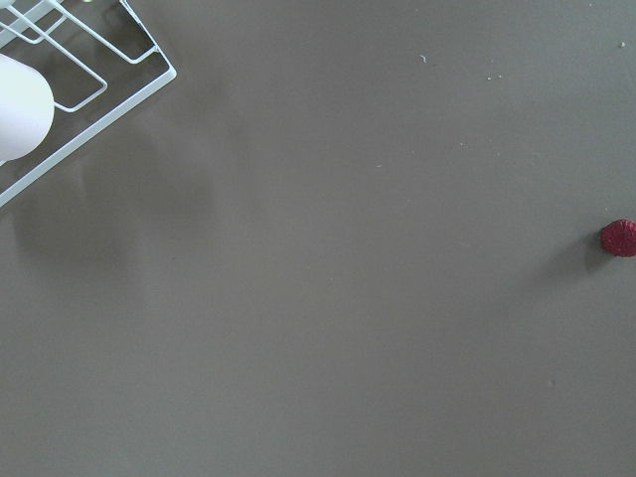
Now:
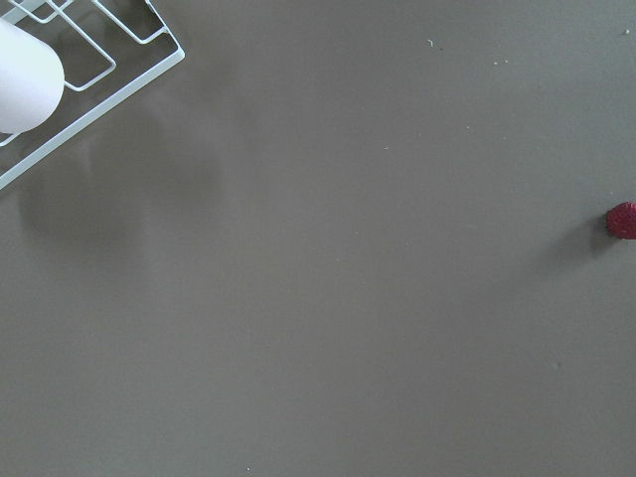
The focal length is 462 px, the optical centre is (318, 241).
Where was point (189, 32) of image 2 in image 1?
[180, 50]
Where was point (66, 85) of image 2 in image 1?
[57, 107]
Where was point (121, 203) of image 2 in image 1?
[115, 224]
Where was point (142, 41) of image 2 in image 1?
[133, 61]
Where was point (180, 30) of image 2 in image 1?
[171, 49]
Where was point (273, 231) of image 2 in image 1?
[267, 251]
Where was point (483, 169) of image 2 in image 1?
[477, 186]
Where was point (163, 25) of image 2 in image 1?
[154, 44]
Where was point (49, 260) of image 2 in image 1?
[44, 283]
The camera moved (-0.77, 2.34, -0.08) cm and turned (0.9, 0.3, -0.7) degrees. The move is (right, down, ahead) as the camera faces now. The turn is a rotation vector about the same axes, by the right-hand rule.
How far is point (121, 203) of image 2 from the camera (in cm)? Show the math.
Match in image 1: (115, 224)
Lens distortion: small
Without the rotation = (115, 224) rotated by (-0.9, -0.3, 0.7) degrees = (112, 229)
Disparity in y = 229 - 203 = 26 px
Pixels from centre = 229 - 241 = -12 px
Depth = (focal length × move down - pixels from centre × move ahead) / disparity = (462 × 2.34 - (-12) × (-0.08)) / 26 = (1081.08 - 0.96) / 26 = 1080.12 / 26 = 41.5 cm
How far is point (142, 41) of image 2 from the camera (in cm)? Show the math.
Match in image 1: (133, 61)
Lens distortion: small
Without the rotation = (133, 61) rotated by (-0.9, -0.3, 0.7) degrees = (133, 67)
Disparity in y = 67 - 41 = 26 px
Pixels from centre = 67 - 241 = -174 px
Depth = (focal length × move down - pixels from centre × move ahead) / disparity = (462 × 2.34 - (-174) × (-0.08)) / 26 = (1081.08 - 13.92) / 26 = 1067.16 / 26 = 41.0 cm
